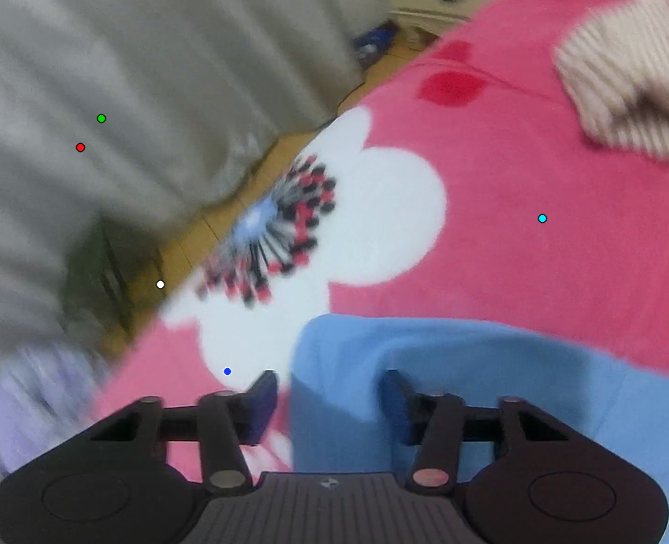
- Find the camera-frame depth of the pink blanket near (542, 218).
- 18 cm
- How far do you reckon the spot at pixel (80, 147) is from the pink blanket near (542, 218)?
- 106 cm
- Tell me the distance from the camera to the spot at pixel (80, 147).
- 75 cm
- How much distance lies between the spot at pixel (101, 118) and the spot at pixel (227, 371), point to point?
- 91 cm
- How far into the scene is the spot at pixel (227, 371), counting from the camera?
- 22 cm
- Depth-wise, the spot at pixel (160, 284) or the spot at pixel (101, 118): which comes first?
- The spot at pixel (101, 118)
